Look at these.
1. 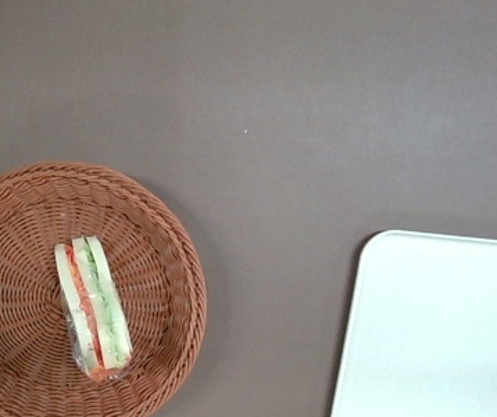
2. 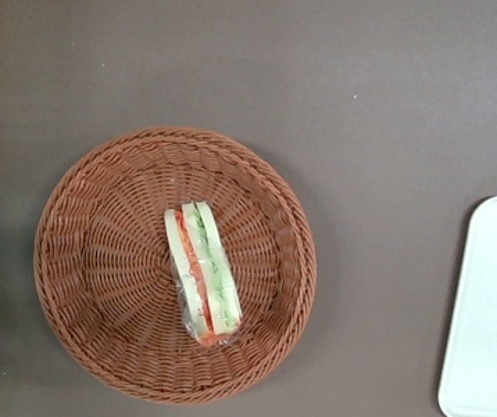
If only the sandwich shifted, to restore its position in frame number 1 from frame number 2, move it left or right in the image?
left
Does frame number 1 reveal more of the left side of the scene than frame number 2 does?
no
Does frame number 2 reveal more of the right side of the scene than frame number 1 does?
no
